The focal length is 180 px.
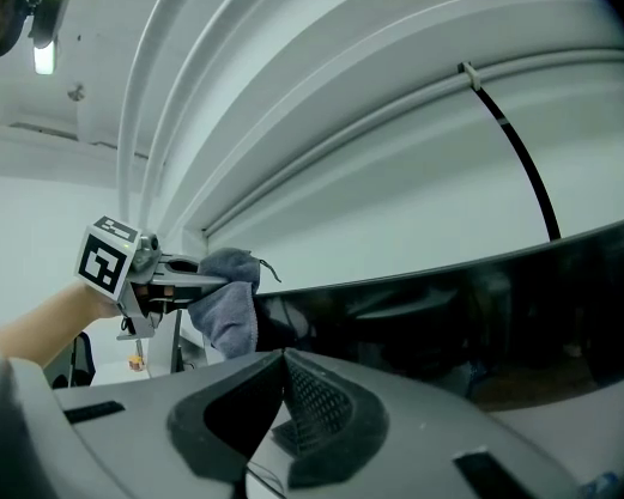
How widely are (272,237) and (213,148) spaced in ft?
1.879

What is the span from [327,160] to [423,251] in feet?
1.549

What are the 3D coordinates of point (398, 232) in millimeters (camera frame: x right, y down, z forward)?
(245, -48, 499)

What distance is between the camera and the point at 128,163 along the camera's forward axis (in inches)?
27.04

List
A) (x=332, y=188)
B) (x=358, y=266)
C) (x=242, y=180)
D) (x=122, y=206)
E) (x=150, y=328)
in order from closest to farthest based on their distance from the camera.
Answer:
(x=150, y=328) → (x=358, y=266) → (x=332, y=188) → (x=242, y=180) → (x=122, y=206)

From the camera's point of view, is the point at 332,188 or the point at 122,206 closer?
the point at 332,188

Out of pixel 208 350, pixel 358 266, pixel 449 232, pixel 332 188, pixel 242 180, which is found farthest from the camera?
pixel 242 180

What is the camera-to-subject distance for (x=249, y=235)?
37.23 inches

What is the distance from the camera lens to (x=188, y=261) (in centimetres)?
23.4

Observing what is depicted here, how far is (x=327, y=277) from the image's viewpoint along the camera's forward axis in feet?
2.057

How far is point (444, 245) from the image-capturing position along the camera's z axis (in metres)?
0.421

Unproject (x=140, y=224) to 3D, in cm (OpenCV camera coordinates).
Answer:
(-169.0, -27.7, 133.9)

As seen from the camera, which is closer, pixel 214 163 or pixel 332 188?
pixel 332 188

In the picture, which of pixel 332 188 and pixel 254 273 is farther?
pixel 332 188

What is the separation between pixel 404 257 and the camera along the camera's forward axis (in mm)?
482

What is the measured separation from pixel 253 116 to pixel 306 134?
28.2cm

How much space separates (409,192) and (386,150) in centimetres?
16.4

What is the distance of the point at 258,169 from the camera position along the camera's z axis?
77.2 cm

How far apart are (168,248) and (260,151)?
1.501 m

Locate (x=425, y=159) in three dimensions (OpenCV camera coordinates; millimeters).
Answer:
(330, -257, 460)

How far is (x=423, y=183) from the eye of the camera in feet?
1.521

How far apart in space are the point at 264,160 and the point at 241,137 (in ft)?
0.696

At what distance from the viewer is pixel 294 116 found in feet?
1.771
